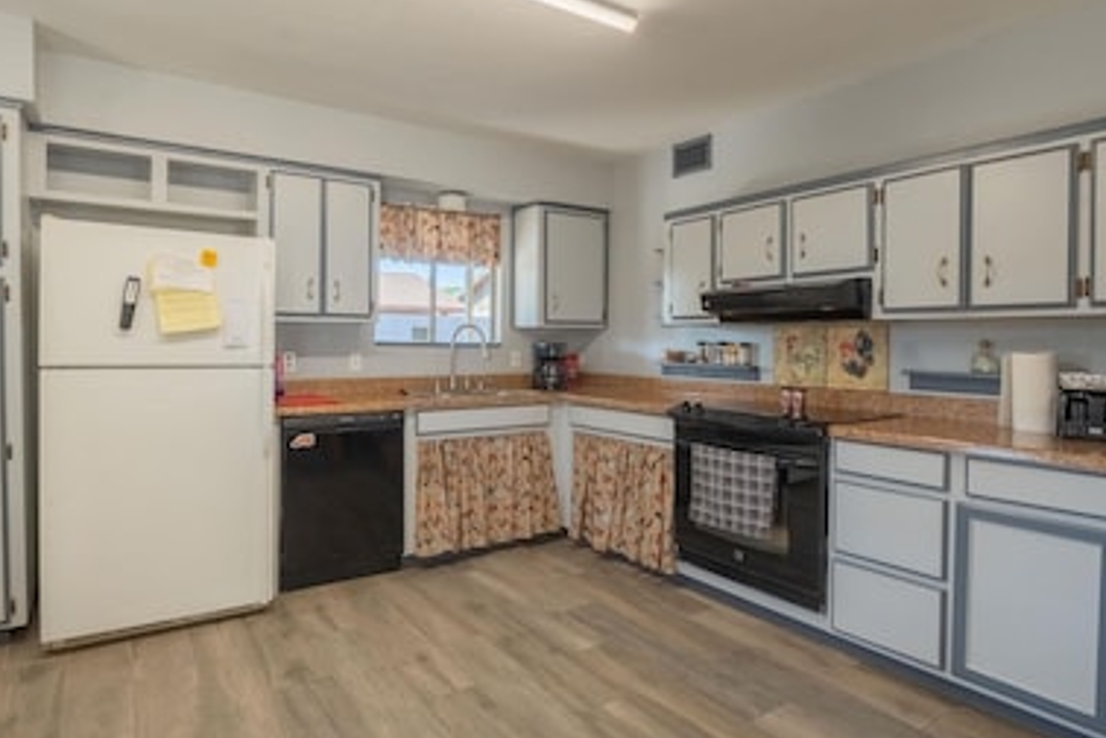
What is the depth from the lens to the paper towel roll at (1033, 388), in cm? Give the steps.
Edges: (1029, 351), (1029, 436)
Real size across the view ≈ 32.6 cm
Size in pixels = 436 - 351 = 85 px
Focal length ≈ 650 px
Depth = focal length · real size / size in pixels = 650 · 32.6 / 85 = 249.3 cm
